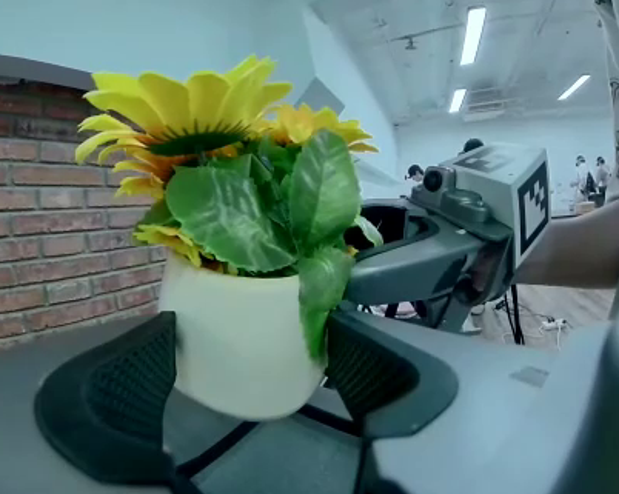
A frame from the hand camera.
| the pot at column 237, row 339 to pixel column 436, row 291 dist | 11.1 centimetres. |
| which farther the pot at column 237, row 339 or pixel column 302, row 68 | Pixel column 302, row 68. |
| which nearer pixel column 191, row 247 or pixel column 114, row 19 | Pixel column 191, row 247. |
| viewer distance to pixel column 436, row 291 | 13.3 centimetres. |
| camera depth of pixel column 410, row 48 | 244.3 centimetres. |
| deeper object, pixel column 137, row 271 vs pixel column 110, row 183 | Pixel column 137, row 271. |
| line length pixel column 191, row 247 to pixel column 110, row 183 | 61.7 centimetres. |
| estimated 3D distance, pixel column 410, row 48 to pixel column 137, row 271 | 381.0 centimetres. |
